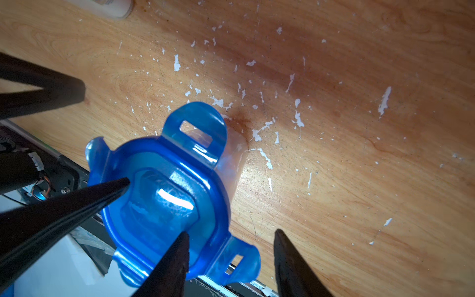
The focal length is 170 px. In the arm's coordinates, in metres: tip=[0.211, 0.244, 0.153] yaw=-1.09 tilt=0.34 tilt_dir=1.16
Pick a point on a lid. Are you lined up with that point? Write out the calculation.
Lid: at (164, 195)
Where the gripper would land: (233, 239)
Error right in the picture ≈ -0.039 m
Error up in the picture ≈ 0.023 m
Picture right, in the arm's axes = (cos(yaw), sin(yaw)) = (cos(-1.09), sin(-1.09)) = (0.462, -0.887)
Picture up, in the arm's axes = (-sin(yaw), cos(yaw)) = (0.887, 0.462)
Move = error right * picture right + error up * picture up = -0.039 * (0.462, -0.887) + 0.023 * (0.887, 0.462) = (0.002, 0.045) m
New position = tip + move = (0.211, 0.244) + (0.002, 0.045) = (0.213, 0.289) m
Distance to move = sqrt(0.002^2 + 0.045^2) = 0.045 m
Lined up (within 0.02 m)? 0.045 >= 0.02, so no
